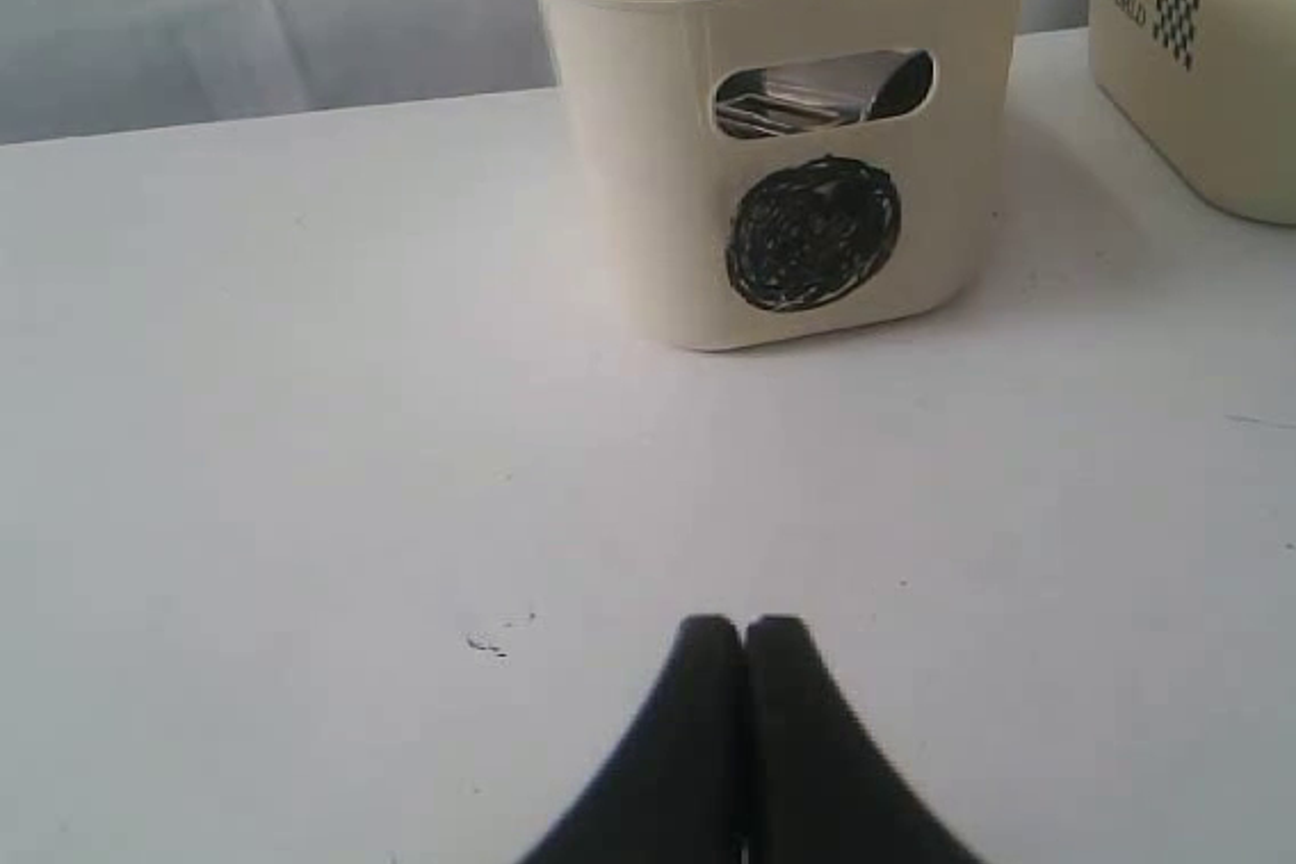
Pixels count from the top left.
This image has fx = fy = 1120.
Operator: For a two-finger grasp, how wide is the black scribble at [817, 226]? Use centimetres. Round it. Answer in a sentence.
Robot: The estimated width of the black scribble at [817, 226] is 7 centimeters.
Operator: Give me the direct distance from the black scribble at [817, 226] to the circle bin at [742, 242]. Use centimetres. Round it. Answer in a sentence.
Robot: The 3D distance between the black scribble at [817, 226] and the circle bin at [742, 242] comes to 3 centimeters.
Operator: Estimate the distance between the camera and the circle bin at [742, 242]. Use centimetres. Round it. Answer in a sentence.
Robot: The circle bin at [742, 242] has a depth from the camera of 40 centimeters.
